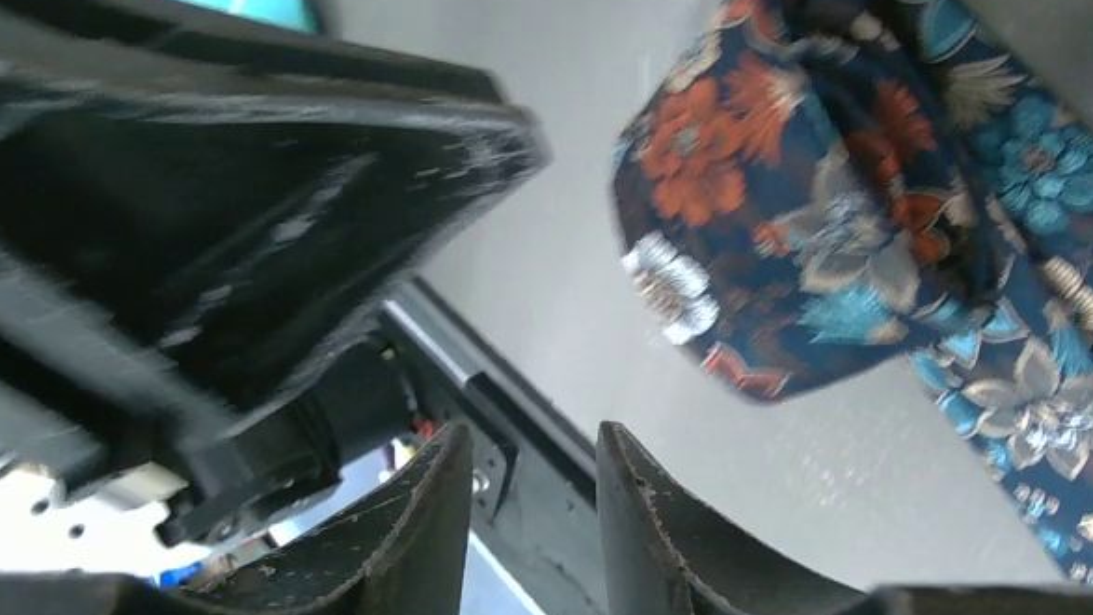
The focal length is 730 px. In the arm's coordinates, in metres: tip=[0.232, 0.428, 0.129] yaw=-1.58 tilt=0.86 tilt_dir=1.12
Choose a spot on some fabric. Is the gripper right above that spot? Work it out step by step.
Fabric: at (855, 189)
Where the gripper would land: (684, 345)
Offset right in the image ≈ 0.031 m
Offset up in the image ≈ 0.047 m
Image right, in the arm's axes = (cos(yaw), sin(yaw)) = (cos(-1.58), sin(-1.58)) = (-0.009, -1.000)
Image up, in the arm's axes = (-sin(yaw), cos(yaw)) = (1.000, -0.009)
Move = offset right × image right + offset up × image up = 0.031 × (-0.009, -1.000) + 0.047 × (1.000, -0.009) = (0.047, -0.031) m
Target = tip + move = (0.232, 0.428) + (0.047, -0.031) = (0.279, 0.397) m
Distance to move = √(0.047² + (-0.031)²) = 0.056 m
Lined up (within 0.02 m)? 0.056 ≥ 0.02, so no
